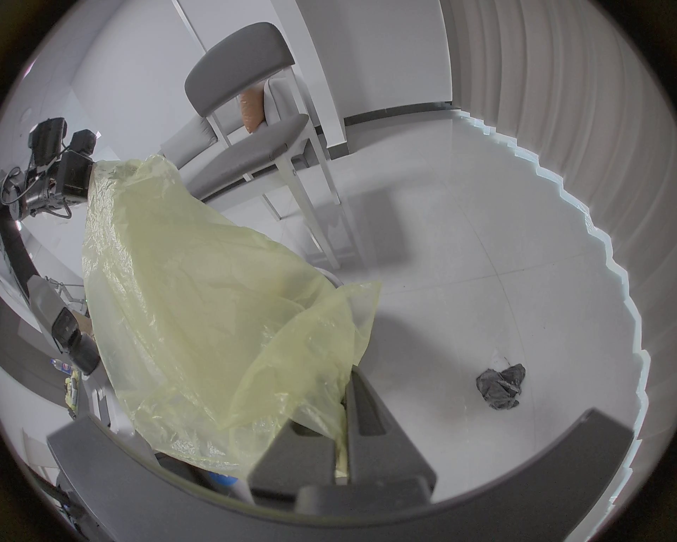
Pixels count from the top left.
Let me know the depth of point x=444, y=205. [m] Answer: 0.661
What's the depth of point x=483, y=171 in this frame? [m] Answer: 0.708
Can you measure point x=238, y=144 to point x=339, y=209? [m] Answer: 0.496
